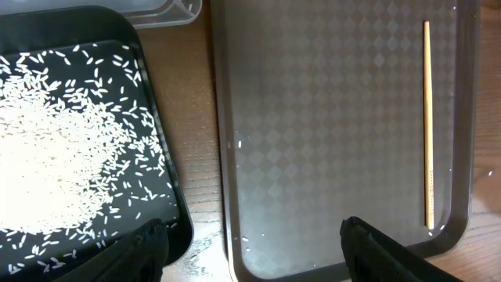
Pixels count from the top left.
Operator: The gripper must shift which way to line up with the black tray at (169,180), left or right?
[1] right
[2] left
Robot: 2
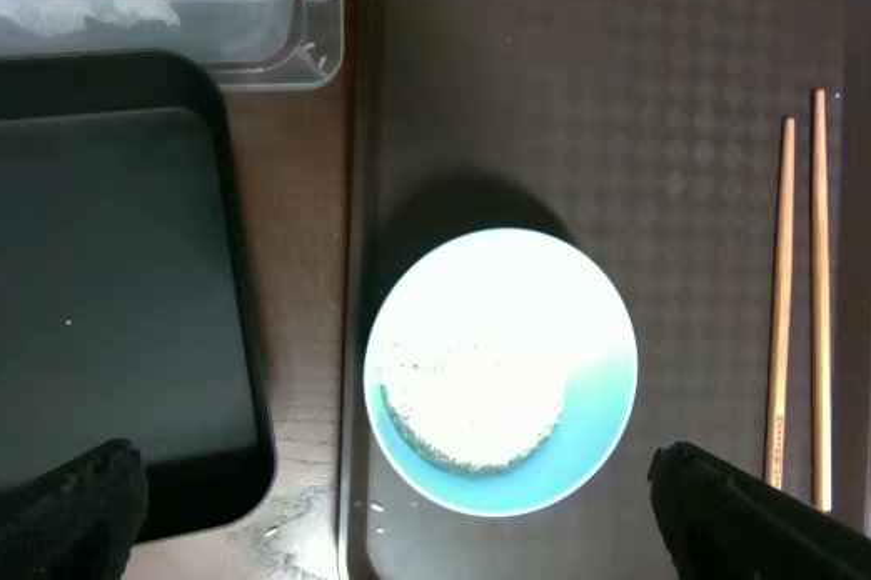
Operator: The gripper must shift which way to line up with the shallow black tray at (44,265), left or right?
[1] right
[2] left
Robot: 2
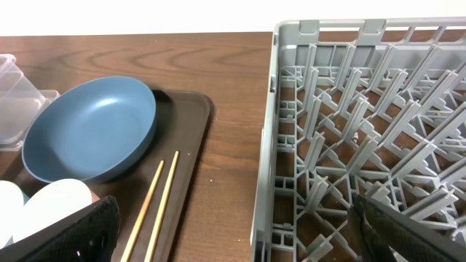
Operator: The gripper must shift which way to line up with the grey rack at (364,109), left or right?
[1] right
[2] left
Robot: 1
